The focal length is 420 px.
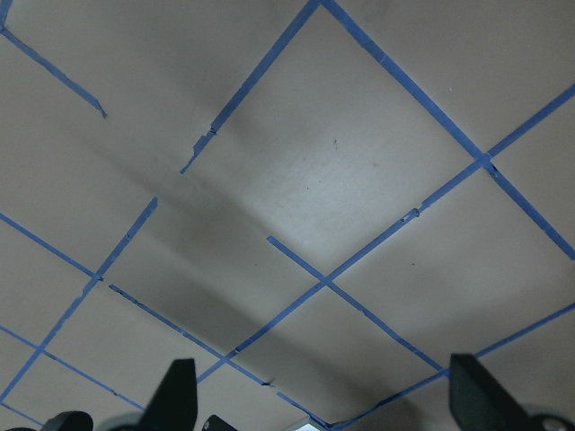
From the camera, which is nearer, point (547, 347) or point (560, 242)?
point (560, 242)

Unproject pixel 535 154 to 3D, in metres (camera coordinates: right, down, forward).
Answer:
(0.261, -0.064, 0.441)

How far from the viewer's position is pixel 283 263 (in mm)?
562

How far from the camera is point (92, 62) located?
0.45 metres

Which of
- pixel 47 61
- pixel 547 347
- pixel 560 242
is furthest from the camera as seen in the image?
pixel 547 347

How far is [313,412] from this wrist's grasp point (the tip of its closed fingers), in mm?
639

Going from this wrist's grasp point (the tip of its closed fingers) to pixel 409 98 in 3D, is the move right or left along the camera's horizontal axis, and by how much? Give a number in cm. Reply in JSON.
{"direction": "right", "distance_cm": 11.1}

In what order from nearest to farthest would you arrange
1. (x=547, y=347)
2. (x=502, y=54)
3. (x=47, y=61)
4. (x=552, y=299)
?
(x=502, y=54) → (x=47, y=61) → (x=552, y=299) → (x=547, y=347)

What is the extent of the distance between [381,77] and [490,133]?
13.0cm

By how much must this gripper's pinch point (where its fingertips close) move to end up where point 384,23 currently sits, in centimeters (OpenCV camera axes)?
(7.7, -23.9, 23.3)

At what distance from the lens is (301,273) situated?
56.7cm

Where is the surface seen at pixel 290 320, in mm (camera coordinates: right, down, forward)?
(2, 154, 616)

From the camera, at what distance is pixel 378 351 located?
62.9 centimetres

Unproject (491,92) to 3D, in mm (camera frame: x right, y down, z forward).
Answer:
(201, -123, 413)

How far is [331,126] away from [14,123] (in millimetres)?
380

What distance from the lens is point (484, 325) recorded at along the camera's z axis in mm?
576

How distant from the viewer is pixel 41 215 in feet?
1.87

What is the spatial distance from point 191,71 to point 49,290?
434 millimetres

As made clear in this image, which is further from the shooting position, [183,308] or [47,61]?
[183,308]

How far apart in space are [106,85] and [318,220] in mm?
287

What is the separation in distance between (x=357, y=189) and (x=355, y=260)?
10.6 centimetres

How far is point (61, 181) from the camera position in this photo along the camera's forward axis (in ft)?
1.76

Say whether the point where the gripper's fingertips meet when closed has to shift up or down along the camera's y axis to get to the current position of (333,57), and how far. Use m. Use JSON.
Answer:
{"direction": "up", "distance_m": 0.215}

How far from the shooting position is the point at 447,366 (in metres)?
0.63

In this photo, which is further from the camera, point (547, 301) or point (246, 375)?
point (246, 375)

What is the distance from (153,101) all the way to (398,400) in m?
0.58

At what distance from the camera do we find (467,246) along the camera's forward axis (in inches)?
20.15
